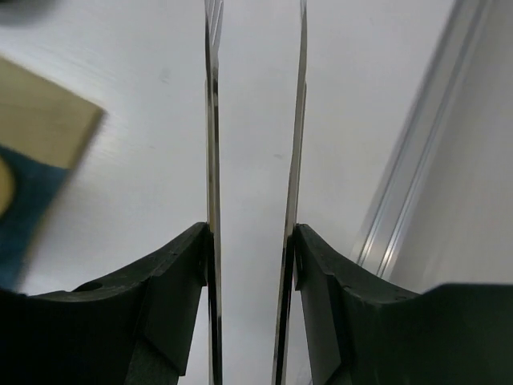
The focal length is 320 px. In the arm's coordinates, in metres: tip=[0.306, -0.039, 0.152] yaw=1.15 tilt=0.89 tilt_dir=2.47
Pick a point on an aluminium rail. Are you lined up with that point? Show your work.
Aluminium rail: at (417, 160)
Where the gripper would land if it went straight down: (213, 209)
Offset right in the image ≈ 0.225 m
Offset up in the image ≈ 0.049 m
Image right, in the arm's axes = (cos(yaw), sin(yaw)) = (cos(1.15), sin(1.15)) = (0.408, 0.913)
Image up, in the arm's axes = (-sin(yaw), cos(yaw)) = (-0.913, 0.408)
Move = offset right × image right + offset up × image up = 0.225 × (0.408, 0.913) + 0.049 × (-0.913, 0.408) = (0.047, 0.225) m
New position = tip + move = (0.306, -0.039) + (0.047, 0.225) = (0.353, 0.186) m
Length of the move = √(0.047² + 0.225²) = 0.230 m
Lined up (within 0.02 m)? 0.230 ≥ 0.02, so no
